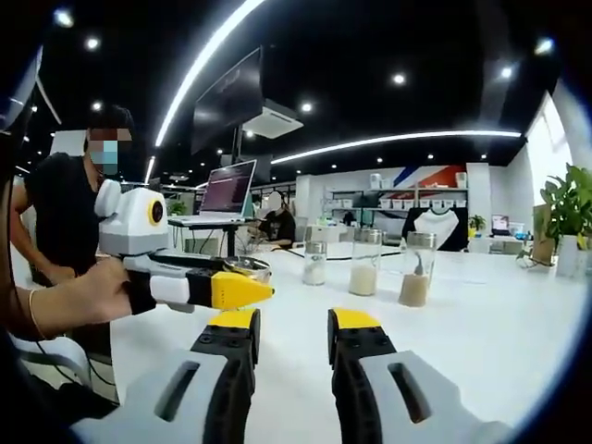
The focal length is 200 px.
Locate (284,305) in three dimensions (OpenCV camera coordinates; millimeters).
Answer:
(-15, 132, 286)

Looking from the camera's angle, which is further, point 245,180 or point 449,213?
point 449,213

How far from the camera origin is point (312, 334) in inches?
8.09

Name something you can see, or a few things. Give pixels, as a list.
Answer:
- desk (481,333)

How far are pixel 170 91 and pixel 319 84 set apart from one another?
2.429m

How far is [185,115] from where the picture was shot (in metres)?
2.980

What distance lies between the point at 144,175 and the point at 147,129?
7.302ft

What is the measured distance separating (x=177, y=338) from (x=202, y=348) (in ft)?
0.492

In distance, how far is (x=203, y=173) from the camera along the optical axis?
210.39 inches

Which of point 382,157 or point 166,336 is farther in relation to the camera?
point 382,157

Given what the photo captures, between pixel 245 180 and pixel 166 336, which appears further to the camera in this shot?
pixel 245 180

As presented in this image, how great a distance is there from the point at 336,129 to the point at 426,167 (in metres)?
2.753

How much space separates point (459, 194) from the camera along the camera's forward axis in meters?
3.450

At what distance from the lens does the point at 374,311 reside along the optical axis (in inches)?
10.20

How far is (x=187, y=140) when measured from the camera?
400.9 centimetres

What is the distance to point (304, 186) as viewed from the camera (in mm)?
5973

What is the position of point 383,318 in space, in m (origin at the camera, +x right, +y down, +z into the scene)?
(0.128, 0.139, 0.233)

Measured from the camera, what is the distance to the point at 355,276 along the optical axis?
0.334 m
